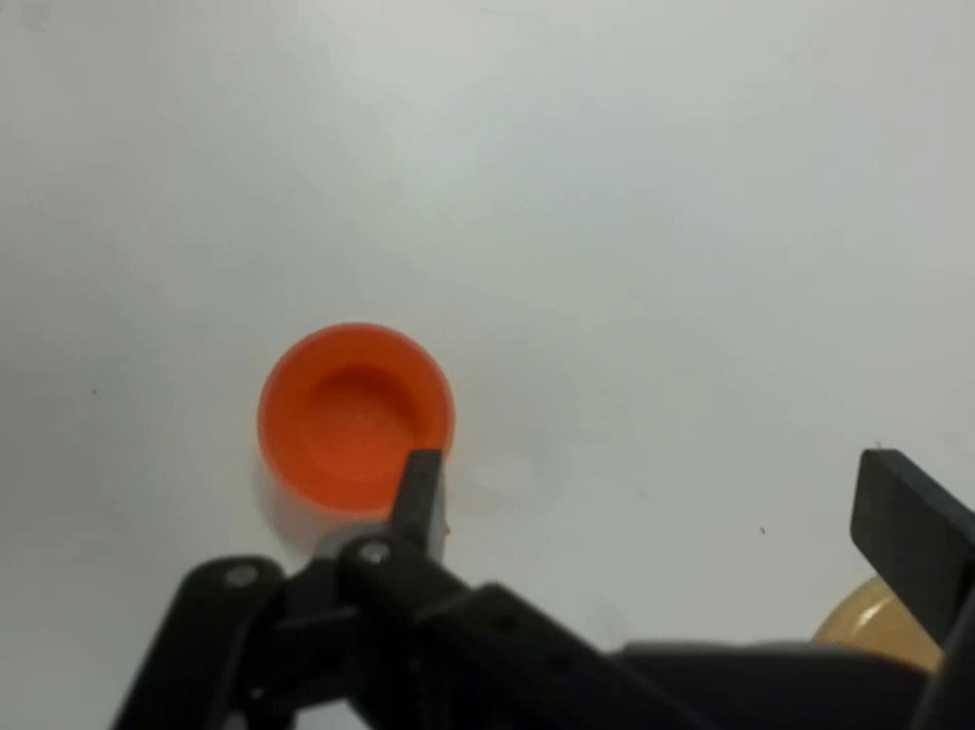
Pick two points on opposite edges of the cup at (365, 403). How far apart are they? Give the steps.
True size ≈ 6.5 cm
Endpoints: (282, 486), (422, 348)
Size in the image = √((422 - 282)² + (486 - 348)²) = 197 px
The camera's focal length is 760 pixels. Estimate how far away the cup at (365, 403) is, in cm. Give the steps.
Distance = focal length × true size / size in the image = 760 × 6.5 / 197 = 25.1 cm
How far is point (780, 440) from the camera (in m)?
0.298
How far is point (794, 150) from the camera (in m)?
0.303
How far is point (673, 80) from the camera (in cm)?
29.6
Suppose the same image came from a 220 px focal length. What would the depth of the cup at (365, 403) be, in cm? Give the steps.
Distance = focal length × true size / size in the image = 220 × 6.5 / 197 = 7.3 cm
